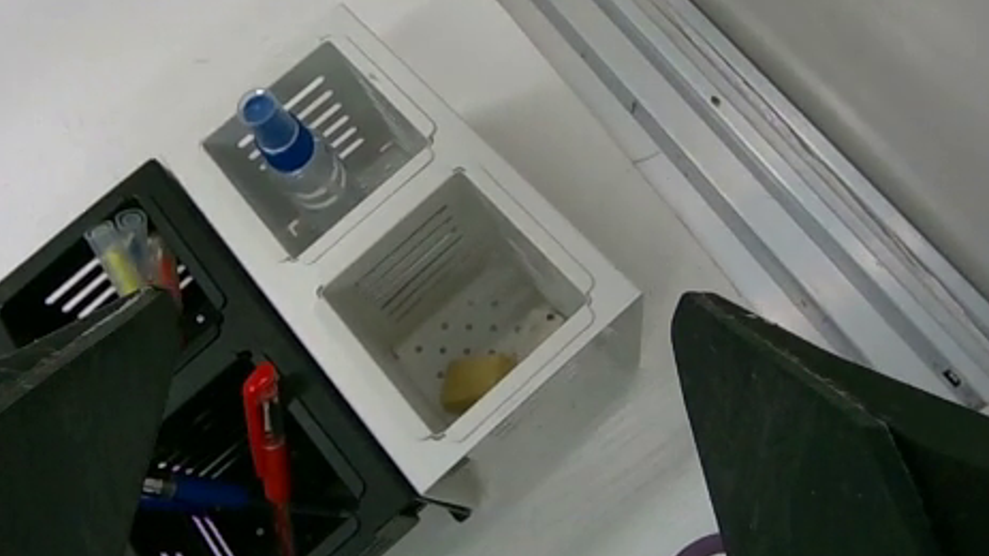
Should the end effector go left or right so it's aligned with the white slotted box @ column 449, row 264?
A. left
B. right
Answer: B
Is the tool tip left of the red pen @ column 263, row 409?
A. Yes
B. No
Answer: B
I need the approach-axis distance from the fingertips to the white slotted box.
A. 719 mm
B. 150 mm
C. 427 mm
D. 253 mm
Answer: B
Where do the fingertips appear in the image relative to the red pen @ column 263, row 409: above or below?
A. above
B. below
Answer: A
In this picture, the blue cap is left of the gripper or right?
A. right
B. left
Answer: B
